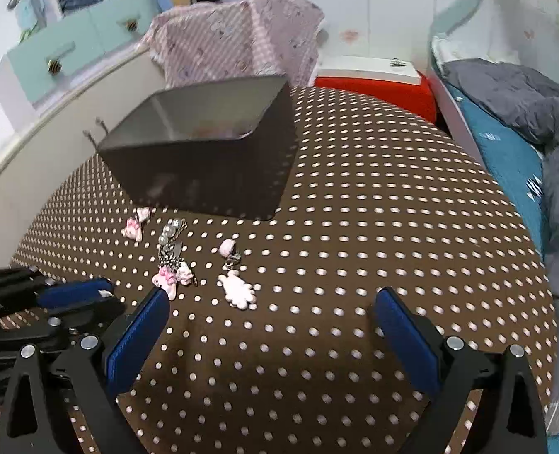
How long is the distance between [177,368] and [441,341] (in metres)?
0.13

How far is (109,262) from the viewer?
17.3 centimetres

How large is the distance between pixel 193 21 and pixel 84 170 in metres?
0.82

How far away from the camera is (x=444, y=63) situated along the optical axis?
886 mm

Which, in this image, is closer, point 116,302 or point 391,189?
point 116,302

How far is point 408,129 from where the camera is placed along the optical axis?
0.22m

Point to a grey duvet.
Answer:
[553,122]

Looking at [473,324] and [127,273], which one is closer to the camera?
[473,324]

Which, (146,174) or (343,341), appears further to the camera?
(146,174)

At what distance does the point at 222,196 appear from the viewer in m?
0.17

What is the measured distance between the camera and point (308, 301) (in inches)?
5.42

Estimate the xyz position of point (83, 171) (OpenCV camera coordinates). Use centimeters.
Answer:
(-27.7, -7.7, 27.8)

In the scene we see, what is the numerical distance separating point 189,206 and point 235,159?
2.73 inches

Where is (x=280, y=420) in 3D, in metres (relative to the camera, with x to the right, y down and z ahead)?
(0.001, 0.095, 0.099)

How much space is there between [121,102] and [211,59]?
0.39m

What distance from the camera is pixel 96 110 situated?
636 mm

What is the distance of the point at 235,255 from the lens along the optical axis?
158 mm

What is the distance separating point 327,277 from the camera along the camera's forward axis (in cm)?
14.4
